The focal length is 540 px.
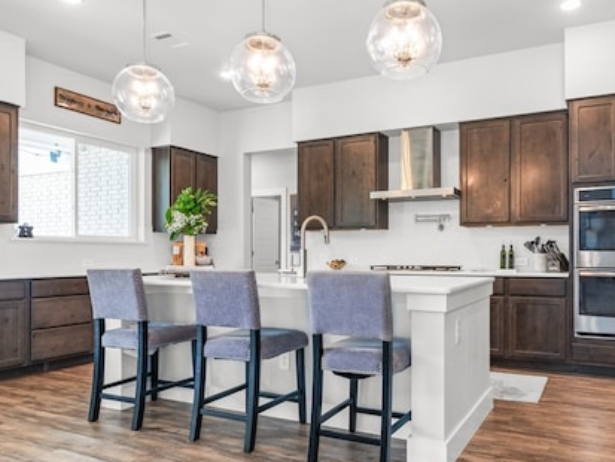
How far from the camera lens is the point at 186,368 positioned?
3.89 m

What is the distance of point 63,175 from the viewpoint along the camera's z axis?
6.10 m

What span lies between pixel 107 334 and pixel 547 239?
157 inches

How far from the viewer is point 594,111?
449 centimetres

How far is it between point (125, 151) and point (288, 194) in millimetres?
2316

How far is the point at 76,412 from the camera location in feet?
12.5

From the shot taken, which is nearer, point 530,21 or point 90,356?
point 530,21

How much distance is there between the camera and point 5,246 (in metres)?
5.43

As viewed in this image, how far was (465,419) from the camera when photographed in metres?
2.86

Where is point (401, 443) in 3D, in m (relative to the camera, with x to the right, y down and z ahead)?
(0.53, 1.20, 2.94)

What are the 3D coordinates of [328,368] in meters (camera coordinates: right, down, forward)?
(0.11, 0.68, 2.61)

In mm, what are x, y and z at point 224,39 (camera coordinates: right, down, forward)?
(-749, -1763, 5159)

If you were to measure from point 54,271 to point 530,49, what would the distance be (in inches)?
207

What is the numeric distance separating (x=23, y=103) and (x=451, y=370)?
4595 mm

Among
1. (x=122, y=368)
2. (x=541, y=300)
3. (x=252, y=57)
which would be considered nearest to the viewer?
(x=252, y=57)

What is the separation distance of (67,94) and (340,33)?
3038 millimetres

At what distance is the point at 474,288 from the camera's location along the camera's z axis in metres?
2.98

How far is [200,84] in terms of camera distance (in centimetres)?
644

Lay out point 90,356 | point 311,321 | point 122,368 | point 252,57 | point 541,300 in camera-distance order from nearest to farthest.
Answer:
point 311,321, point 252,57, point 122,368, point 541,300, point 90,356

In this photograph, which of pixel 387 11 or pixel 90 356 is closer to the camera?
pixel 387 11

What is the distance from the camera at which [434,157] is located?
5.54m

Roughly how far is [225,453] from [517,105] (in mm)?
4101
